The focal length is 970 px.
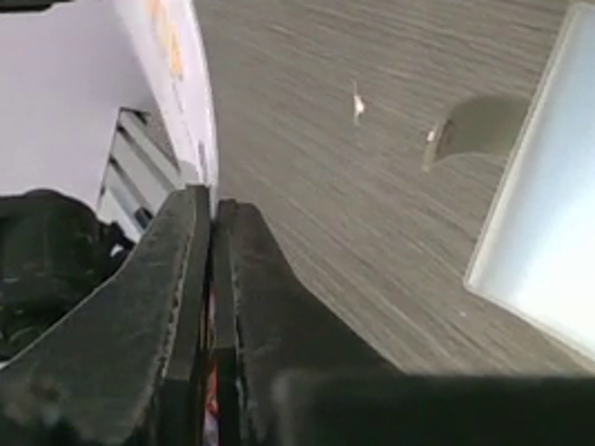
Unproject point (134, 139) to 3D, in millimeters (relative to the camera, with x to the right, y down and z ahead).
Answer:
(-134, -69, 782)

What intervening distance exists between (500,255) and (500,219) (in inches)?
0.43

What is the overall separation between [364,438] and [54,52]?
792 mm

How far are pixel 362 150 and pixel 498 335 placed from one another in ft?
0.429

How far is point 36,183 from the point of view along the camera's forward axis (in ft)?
2.682

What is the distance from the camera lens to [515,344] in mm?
345

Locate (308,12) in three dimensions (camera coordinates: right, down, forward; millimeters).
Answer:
(5, -115, 519)

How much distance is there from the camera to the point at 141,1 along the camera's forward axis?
17.9 centimetres

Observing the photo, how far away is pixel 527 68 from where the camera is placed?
35.3cm

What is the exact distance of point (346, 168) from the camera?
0.464 metres

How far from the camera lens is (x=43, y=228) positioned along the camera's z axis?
1.624 feet

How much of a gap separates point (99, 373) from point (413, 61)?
35.8cm

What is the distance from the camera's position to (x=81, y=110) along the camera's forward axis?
0.811 m

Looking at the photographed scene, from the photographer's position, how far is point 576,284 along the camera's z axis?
11.06 inches

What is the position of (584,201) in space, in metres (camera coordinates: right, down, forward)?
(0.079, -0.007, 0.273)

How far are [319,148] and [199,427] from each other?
41.2cm

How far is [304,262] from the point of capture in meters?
0.492

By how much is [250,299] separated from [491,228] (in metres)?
0.198
